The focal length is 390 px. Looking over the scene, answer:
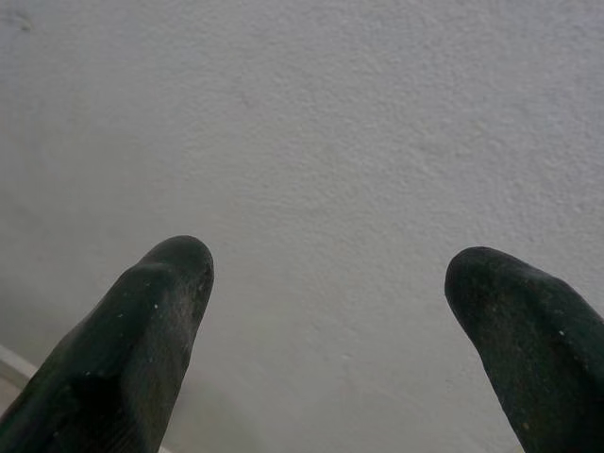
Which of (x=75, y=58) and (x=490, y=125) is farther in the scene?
(x=75, y=58)

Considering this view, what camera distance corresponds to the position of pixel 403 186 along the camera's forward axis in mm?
223

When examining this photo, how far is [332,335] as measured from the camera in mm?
315

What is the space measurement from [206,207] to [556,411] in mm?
265

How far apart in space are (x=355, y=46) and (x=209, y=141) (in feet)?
0.39

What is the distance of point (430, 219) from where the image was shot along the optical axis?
227mm

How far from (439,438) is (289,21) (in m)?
0.34

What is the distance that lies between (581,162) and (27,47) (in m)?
0.37

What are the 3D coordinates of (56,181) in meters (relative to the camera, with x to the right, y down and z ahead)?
(-0.233, -0.045, 0.359)

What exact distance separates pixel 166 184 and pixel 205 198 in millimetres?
36

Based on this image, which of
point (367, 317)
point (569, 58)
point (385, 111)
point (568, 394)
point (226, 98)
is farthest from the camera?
point (367, 317)

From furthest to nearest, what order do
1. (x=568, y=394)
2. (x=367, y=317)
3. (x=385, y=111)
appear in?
(x=367, y=317), (x=385, y=111), (x=568, y=394)

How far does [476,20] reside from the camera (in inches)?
6.65

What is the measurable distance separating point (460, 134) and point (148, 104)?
205 millimetres

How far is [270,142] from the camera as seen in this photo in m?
0.24

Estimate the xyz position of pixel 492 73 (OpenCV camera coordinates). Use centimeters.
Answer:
(8.8, -7.3, 17.7)

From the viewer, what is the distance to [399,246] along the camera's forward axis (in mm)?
246

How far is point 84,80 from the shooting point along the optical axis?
10.97 inches

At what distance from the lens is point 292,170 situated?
24.8 cm

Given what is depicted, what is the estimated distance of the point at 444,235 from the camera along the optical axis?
22.9 cm

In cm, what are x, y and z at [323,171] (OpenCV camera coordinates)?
(1.2, -3.6, 23.9)

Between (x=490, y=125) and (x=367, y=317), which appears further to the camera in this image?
(x=367, y=317)

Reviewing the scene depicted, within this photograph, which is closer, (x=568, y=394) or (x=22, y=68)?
(x=568, y=394)
